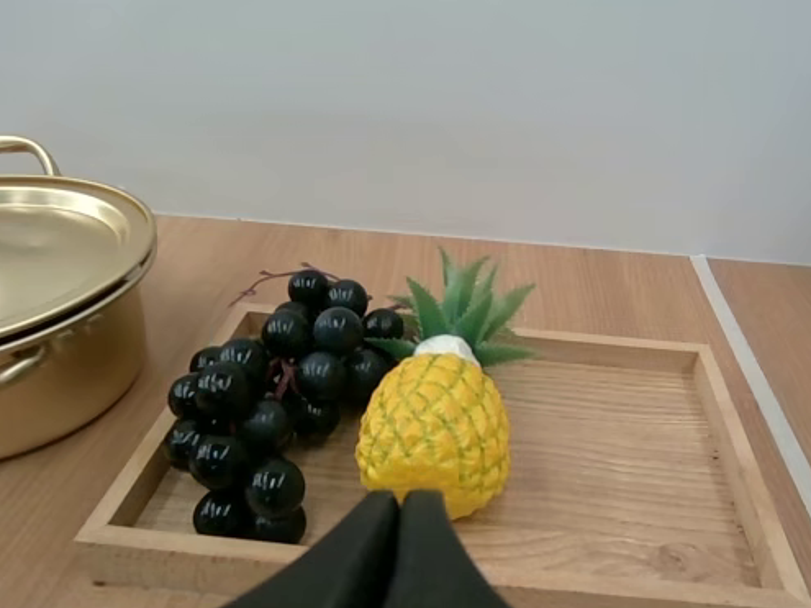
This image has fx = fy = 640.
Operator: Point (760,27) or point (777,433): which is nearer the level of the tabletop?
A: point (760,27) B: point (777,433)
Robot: B
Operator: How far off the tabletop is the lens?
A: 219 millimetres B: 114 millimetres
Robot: A
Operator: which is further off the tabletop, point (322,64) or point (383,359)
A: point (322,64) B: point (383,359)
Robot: A
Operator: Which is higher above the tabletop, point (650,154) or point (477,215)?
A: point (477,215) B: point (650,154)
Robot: B
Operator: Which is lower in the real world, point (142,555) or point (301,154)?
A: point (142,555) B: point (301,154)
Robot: A
